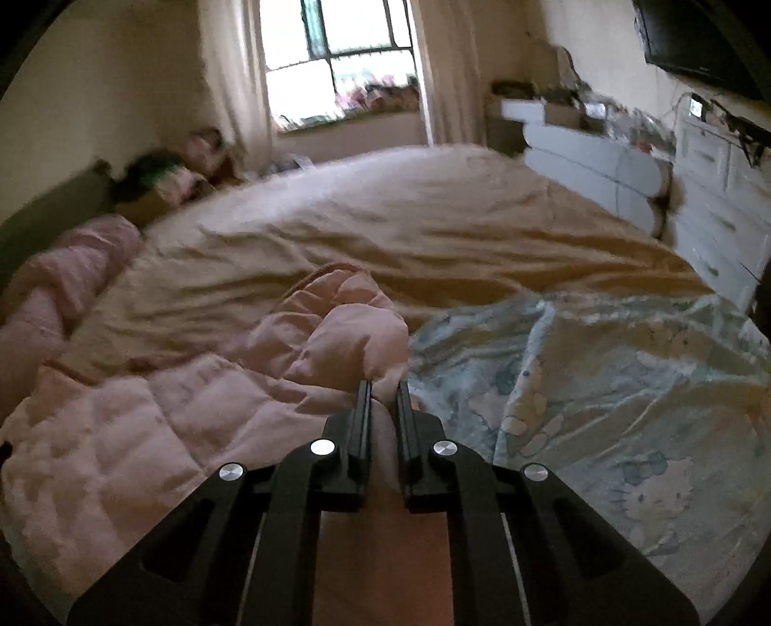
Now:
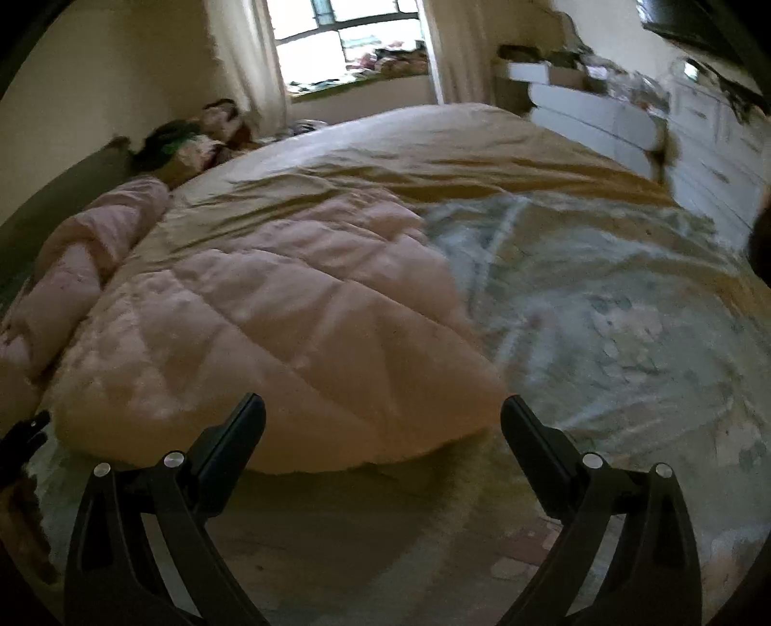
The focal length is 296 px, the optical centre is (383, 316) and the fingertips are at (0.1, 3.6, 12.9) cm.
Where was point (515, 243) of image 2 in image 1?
[539, 389]
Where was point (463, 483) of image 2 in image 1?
out of view
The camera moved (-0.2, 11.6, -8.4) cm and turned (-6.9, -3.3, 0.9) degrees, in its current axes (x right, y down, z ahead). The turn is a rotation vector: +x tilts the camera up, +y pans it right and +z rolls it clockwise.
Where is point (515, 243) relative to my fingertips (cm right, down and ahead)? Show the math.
In image 1: (539, 389)
Lens distortion: too large to triangulate
Depth ≈ 30.6 cm
Right of the camera ≈ 15.0 cm
Down from the camera ≈ -8.4 cm
Offset = (right, down, depth) - fingertips = (15.0, -8.4, 30.6) - (0.1, 3.6, 12.9) = (14.9, -12.0, 17.7) cm
If I closed now, would that point be between the fingertips? no
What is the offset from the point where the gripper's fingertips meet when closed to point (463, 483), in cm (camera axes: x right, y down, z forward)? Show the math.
In image 1: out of view, so can't triangulate
Depth ≈ 16.3 cm
Right of the camera ≈ 5.2 cm
Down from the camera ≈ 10.7 cm
Offset = (right, down, depth) - fingertips = (5.2, 10.7, 16.3) - (0.1, 3.6, 12.9) = (5.1, 7.1, 3.4) cm
If I closed now, would that point be between the fingertips? no
